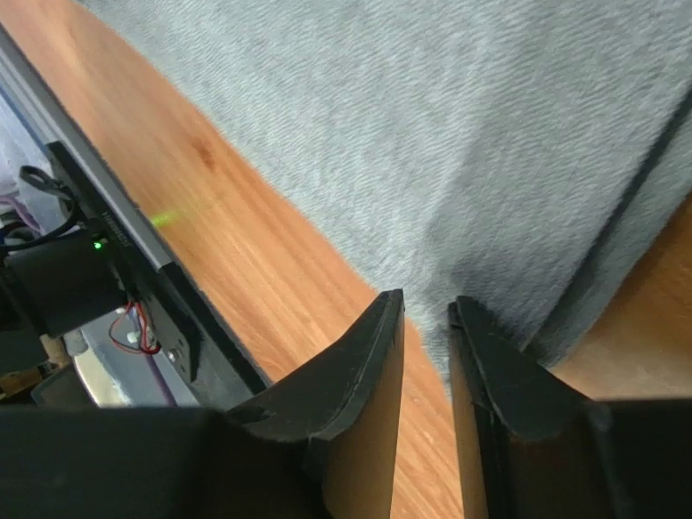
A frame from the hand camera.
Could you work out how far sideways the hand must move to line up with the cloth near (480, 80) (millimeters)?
10 millimeters to the right
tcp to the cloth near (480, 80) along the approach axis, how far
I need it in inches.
0.7 inches
